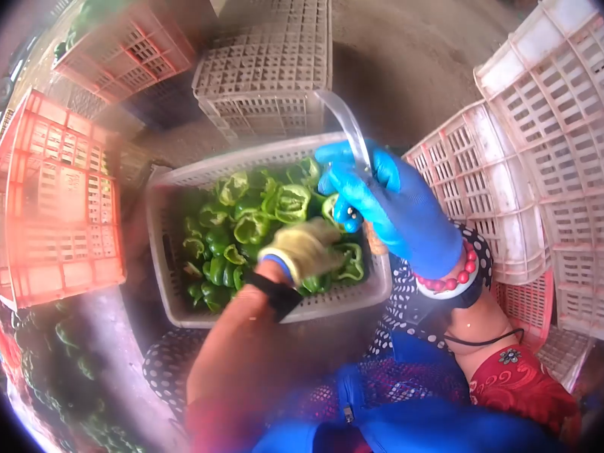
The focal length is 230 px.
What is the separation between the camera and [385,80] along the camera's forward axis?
2.392 ft

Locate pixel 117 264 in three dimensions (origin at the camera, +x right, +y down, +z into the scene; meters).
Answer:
(-0.384, 0.085, 0.365)

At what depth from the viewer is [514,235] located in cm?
22.9

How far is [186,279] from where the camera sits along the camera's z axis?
1.679 feet

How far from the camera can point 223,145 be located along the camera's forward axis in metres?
0.733

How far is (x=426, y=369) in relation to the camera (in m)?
0.224

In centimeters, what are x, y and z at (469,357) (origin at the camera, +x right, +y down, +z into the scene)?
(22.7, 18.5, 21.8)

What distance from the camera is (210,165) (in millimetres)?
456

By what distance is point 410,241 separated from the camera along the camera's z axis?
0.162 metres

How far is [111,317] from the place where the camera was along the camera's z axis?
0.379 meters

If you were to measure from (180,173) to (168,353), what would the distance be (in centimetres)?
37.4

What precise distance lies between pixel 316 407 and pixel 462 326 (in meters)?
0.198

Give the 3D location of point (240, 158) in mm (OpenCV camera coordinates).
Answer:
(-126, -138, 452)

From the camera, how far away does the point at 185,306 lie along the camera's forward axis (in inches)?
19.35

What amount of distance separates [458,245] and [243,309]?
0.270 metres

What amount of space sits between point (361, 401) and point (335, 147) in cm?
26.9
